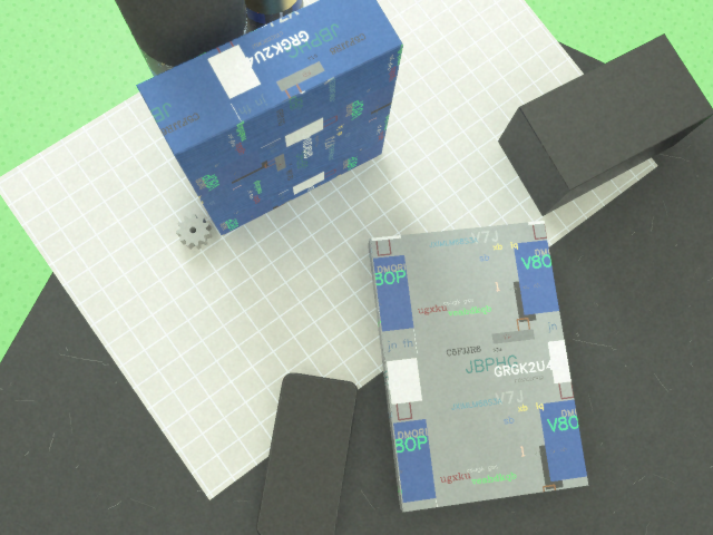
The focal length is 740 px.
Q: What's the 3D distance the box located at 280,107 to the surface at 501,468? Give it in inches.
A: It's about 14.2 inches.
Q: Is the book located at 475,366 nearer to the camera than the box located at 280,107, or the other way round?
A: That would be the box.
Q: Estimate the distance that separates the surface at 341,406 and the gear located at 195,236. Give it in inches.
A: My estimate is 7.9 inches.
